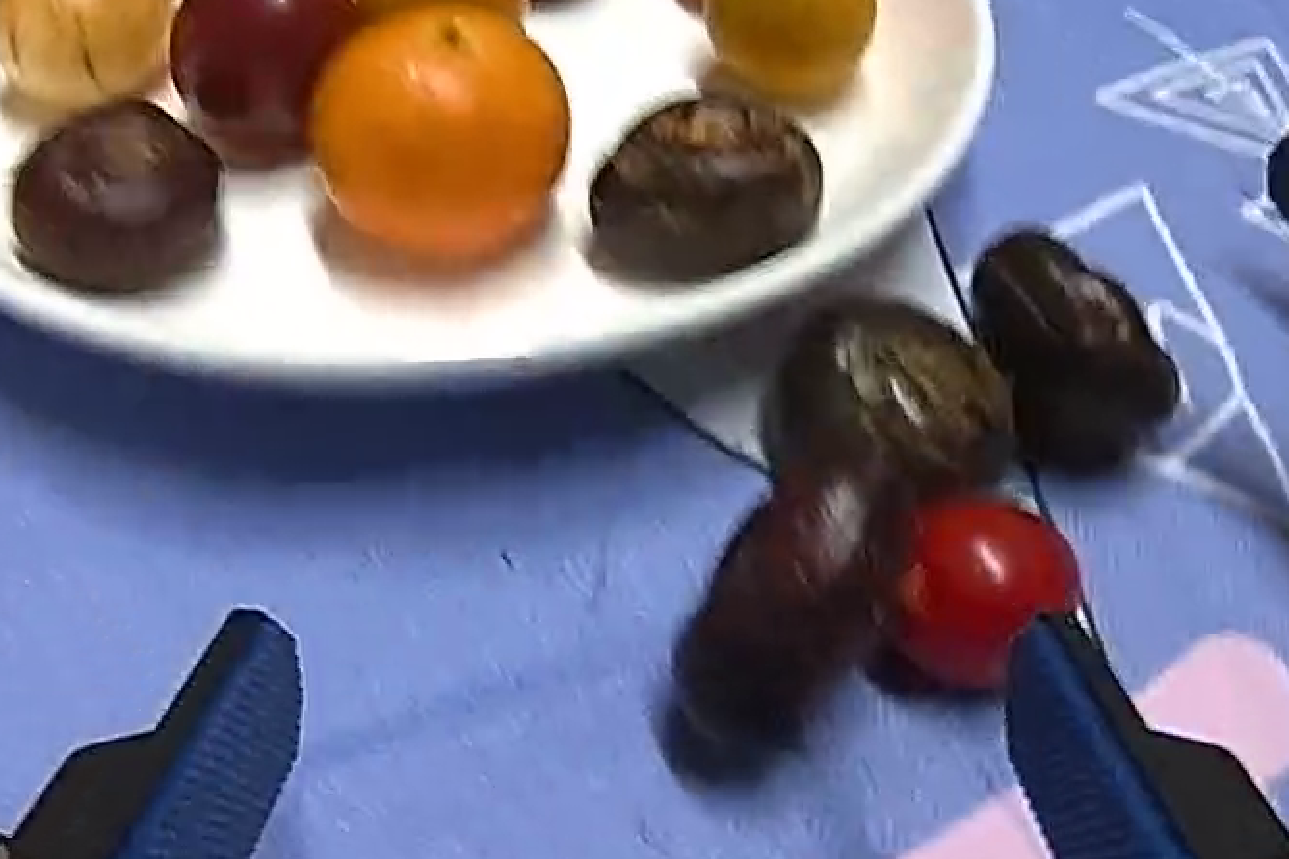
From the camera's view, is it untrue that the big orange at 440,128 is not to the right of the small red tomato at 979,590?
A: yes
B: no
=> B
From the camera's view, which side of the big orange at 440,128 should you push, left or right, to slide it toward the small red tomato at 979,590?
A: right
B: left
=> B
